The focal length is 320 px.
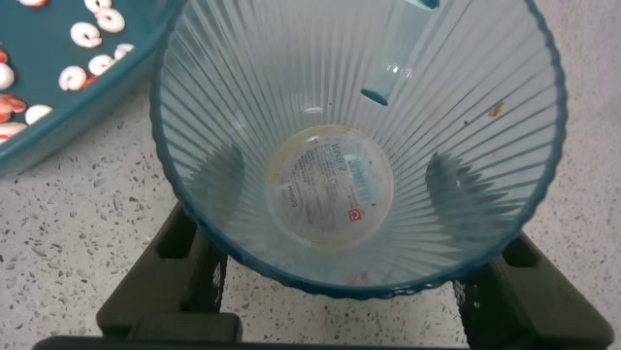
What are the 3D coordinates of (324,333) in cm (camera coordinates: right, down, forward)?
(1.1, 10.8, 21.8)

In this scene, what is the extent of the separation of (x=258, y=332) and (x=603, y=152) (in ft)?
1.320

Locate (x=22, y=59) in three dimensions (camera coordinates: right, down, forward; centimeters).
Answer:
(-18.3, -7.6, 20.0)

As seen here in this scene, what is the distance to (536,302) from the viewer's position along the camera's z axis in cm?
7.1

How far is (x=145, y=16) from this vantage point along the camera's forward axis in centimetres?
22.5

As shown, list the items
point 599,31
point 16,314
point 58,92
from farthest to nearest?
point 599,31
point 58,92
point 16,314

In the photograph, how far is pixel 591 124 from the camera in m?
0.346

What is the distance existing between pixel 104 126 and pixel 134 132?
19 mm

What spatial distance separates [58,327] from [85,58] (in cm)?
16.9

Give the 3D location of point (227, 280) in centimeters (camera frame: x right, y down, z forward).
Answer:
(-5.3, 6.8, 20.8)

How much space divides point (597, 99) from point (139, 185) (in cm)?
47.9

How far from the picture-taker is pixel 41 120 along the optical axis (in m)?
0.126

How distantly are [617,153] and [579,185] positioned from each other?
80 mm

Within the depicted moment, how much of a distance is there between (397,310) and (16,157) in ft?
0.792

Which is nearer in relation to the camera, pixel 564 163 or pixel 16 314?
pixel 16 314

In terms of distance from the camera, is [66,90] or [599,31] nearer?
[66,90]

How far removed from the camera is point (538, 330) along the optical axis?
0.217ft

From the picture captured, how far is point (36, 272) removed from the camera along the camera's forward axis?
0.594 ft

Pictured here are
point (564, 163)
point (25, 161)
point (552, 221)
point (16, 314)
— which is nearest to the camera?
point (25, 161)

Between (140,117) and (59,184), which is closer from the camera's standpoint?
(59,184)

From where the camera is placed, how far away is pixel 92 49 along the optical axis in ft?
0.698

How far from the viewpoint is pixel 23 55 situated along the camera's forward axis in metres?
0.200

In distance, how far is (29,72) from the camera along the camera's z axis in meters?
0.199
